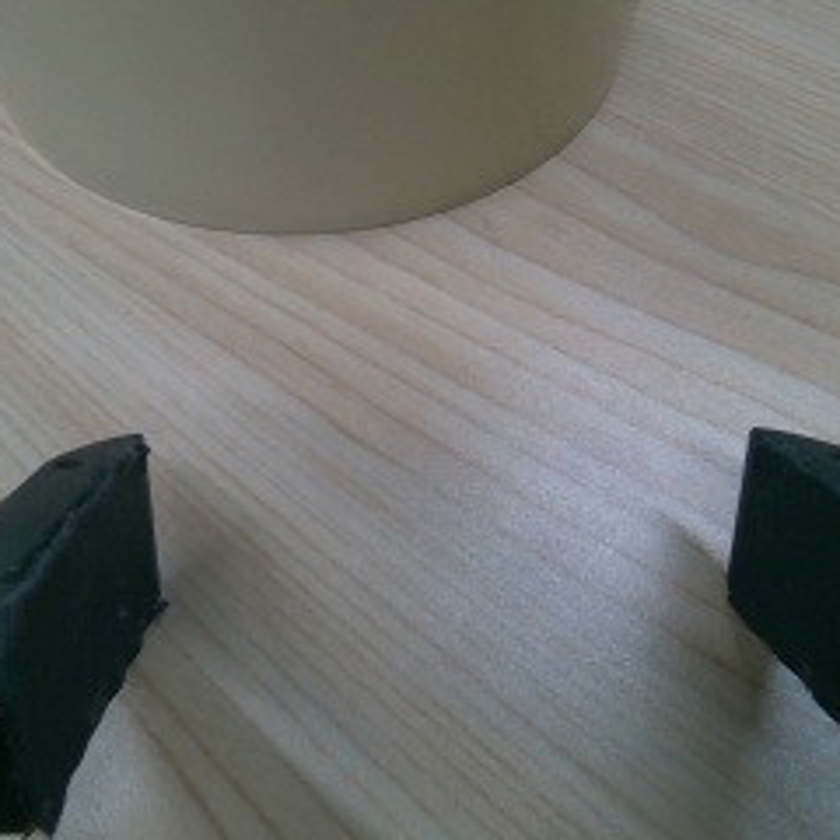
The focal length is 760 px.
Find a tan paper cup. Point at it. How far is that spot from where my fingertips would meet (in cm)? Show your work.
Where the fingertips would meet: pixel (440, 464), depth: about 11.2 cm
Tan paper cup: pixel (250, 113), depth: about 11.2 cm
Ahead = object depth - fingertip depth = 11.2 - 11.2 = 0.0 cm
Right of the fingertips: about -2.8 cm
Down from the fingertips: about -5.2 cm
Distance = sqrt(ahead^2 + right^2 + down^2) = sqrt(0.0^2 + (-2.8)^2 + (-5.2)^2) = 5.9 cm
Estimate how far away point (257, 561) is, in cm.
10.4
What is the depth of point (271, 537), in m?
0.11
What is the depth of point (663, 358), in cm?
12.0
